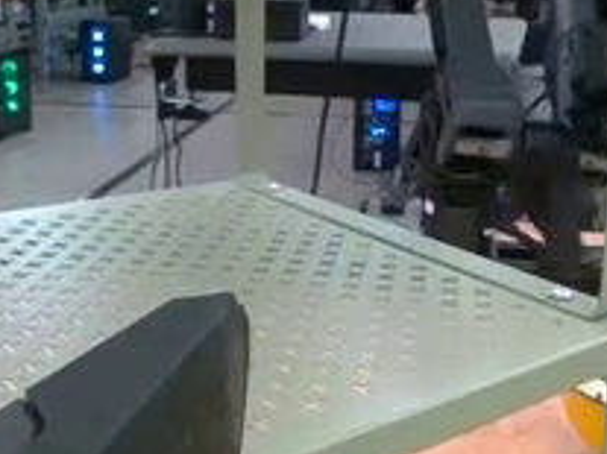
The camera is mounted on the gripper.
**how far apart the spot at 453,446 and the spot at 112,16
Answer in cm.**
463.7 cm or so.

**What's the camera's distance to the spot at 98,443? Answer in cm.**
It's roughly 7.1 cm from the lens.

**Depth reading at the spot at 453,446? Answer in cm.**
The camera is 50.8 cm from the spot at 453,446.

